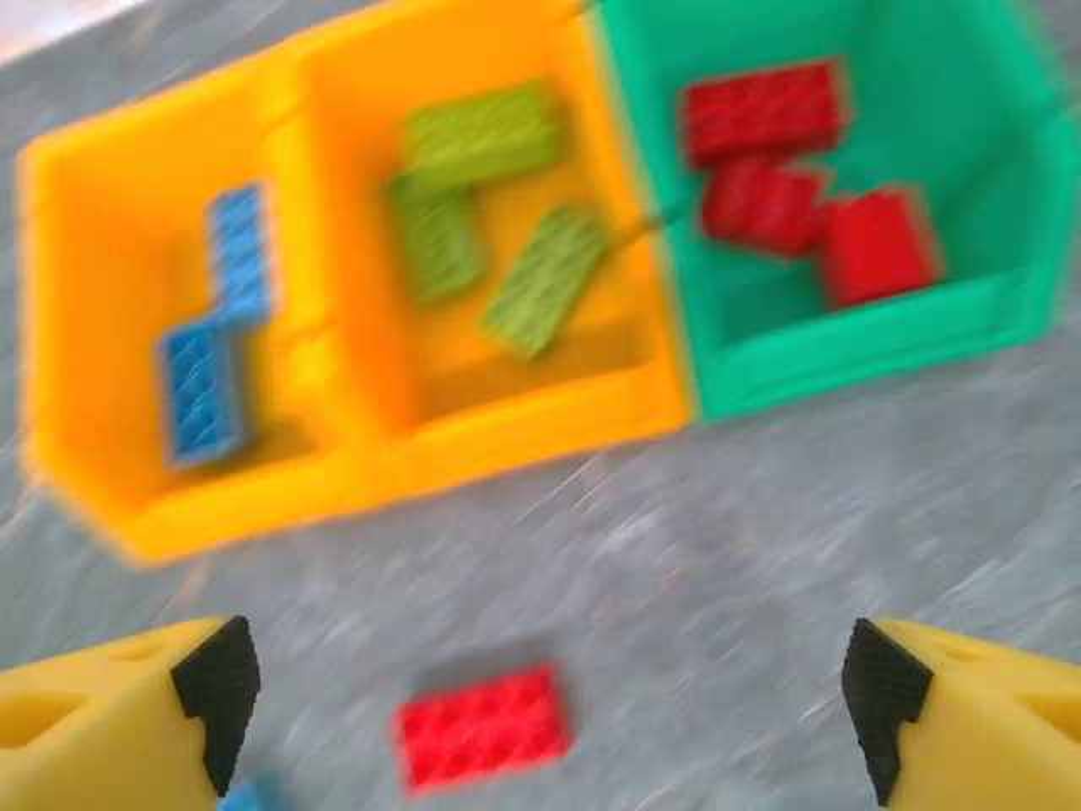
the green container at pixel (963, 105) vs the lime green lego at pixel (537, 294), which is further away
Looks like the lime green lego.
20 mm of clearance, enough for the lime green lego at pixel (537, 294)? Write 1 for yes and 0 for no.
0
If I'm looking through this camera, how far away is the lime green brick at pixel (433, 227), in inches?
About 11.8 in from the camera.
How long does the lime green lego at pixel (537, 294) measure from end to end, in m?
About 0.068 m, I think.
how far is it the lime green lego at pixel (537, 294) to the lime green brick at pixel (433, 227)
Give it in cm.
Straight line: 6.1 cm.
